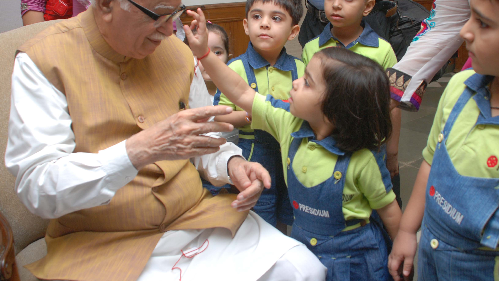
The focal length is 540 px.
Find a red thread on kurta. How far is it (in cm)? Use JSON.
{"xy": [190, 255], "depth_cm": 113.5}
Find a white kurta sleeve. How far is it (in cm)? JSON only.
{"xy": [55, 150], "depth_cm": 101.3}
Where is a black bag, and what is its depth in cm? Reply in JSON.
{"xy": [401, 17], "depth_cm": 165.0}
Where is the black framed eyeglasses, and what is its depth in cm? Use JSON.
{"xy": [154, 15], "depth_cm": 106.5}
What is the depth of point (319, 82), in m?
1.131
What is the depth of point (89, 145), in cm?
106.7
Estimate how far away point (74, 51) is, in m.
1.081
